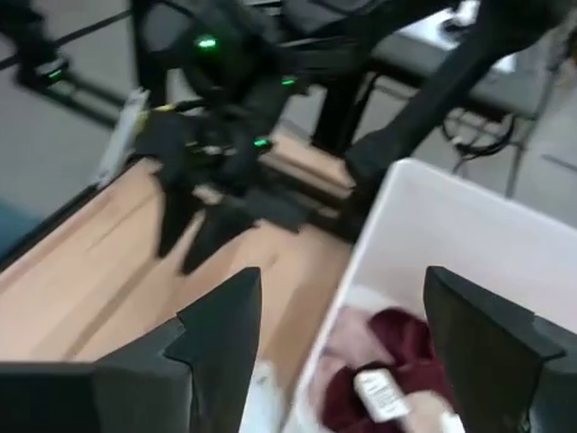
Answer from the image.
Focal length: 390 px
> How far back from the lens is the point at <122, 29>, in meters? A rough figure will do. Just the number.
2.55
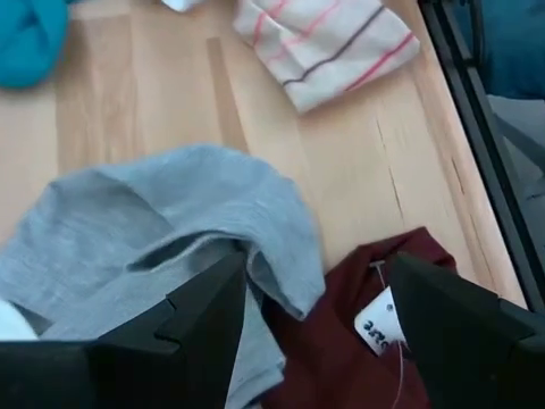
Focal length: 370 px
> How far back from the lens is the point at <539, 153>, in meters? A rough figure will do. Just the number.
0.97
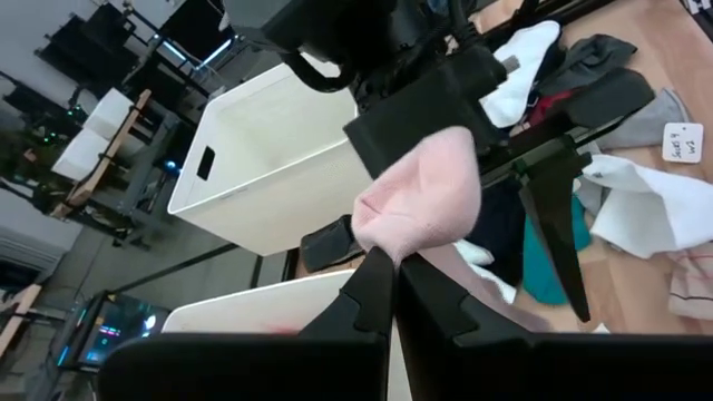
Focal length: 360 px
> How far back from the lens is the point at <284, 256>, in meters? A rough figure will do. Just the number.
0.75
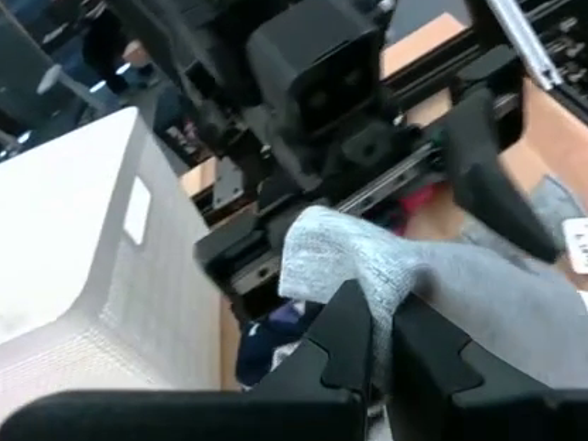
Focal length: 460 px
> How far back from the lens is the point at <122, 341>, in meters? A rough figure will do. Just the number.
0.36
